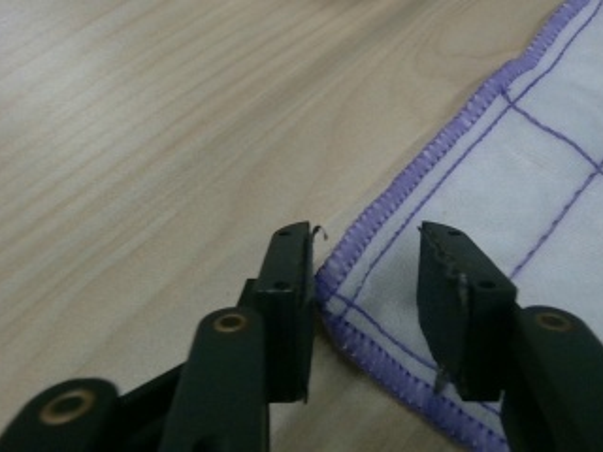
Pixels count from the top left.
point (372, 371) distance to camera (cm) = 10.5
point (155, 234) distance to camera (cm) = 12.7
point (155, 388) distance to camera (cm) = 6.3
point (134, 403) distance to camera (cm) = 6.0
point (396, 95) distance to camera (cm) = 14.1
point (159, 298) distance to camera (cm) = 11.8
